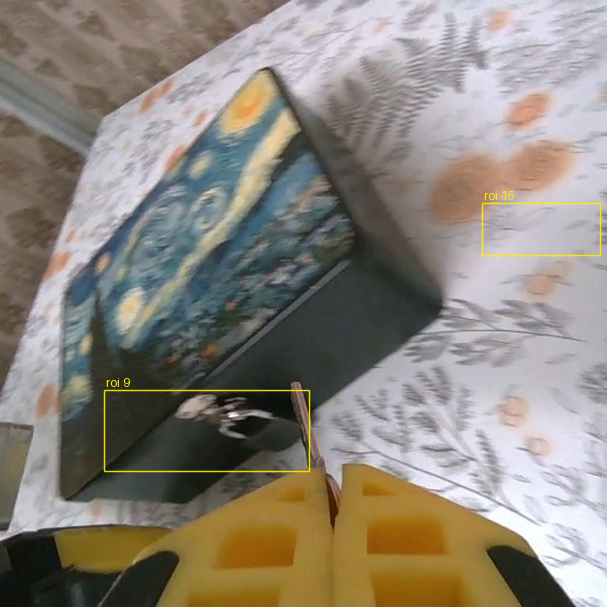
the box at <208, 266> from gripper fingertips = 19.6 centimeters
